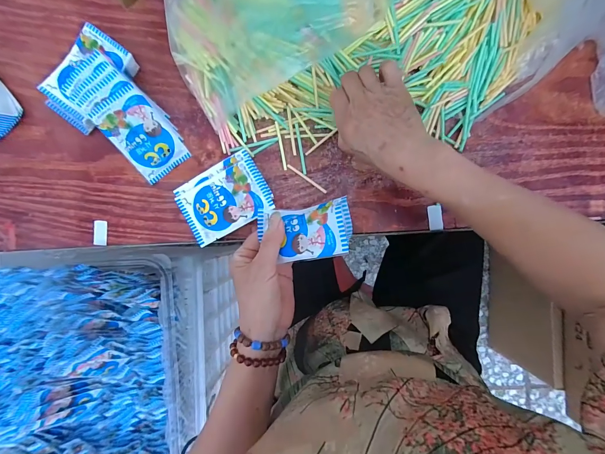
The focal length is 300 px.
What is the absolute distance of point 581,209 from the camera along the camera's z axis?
380mm

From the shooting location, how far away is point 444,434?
0.627 feet

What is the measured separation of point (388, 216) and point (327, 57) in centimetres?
21.1

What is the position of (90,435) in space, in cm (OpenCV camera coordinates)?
(-39.6, 39.0, 56.3)

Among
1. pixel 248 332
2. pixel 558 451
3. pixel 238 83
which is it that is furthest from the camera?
pixel 238 83

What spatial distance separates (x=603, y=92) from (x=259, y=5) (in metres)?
0.432

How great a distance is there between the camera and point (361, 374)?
31.6 cm

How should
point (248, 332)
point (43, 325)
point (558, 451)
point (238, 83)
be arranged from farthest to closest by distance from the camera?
point (43, 325), point (238, 83), point (248, 332), point (558, 451)

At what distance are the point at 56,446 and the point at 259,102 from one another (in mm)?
688

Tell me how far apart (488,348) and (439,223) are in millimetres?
835

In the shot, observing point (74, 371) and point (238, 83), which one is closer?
point (238, 83)

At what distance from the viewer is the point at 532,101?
0.384m

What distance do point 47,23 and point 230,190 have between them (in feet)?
1.130

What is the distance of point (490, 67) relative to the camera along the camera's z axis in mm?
365

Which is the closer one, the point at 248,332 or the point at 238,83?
the point at 248,332

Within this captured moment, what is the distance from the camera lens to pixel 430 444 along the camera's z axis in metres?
0.187

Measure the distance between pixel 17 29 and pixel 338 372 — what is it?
1.958 feet

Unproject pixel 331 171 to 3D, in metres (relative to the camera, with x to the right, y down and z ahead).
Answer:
(0.037, -0.073, 0.390)

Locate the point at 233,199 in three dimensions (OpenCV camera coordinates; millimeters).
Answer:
(-84, -34, 366)

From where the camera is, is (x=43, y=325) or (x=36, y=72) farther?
(x=43, y=325)

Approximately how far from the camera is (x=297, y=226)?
307mm

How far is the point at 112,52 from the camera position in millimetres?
375

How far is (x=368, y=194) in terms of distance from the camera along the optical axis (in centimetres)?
38.8
